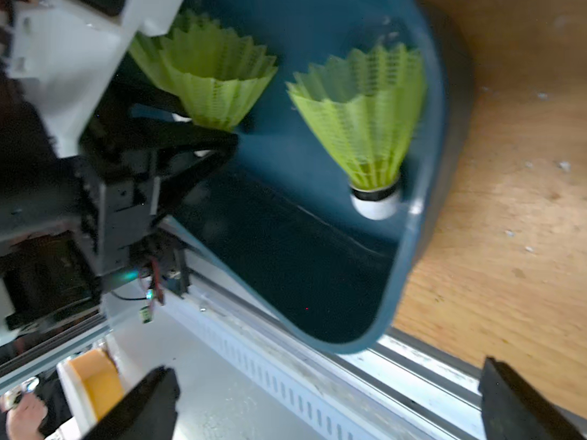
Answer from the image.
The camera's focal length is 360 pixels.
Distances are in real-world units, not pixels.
Prompt: I want to know how far point (387, 121) is from point (186, 347). Round it.
Response: 42 centimetres

Prompt: Camera-to-point (178, 166) range? Round it.
Response: 20 centimetres

Prompt: Distance of point (387, 157) from the lens? Round it.
Response: 16 centimetres

Prompt: which one is more distant point (319, 362) or point (145, 290)
Response: point (145, 290)

Prompt: Depth-wise, point (186, 347) or point (387, 121): which comes first?
Response: point (387, 121)

Prompt: What's the 3D distance point (178, 166) to point (580, 149)? Round it.
Response: 19 centimetres

Prompt: I want to know how far point (580, 149) is from the camera. Round it.
Response: 13 centimetres

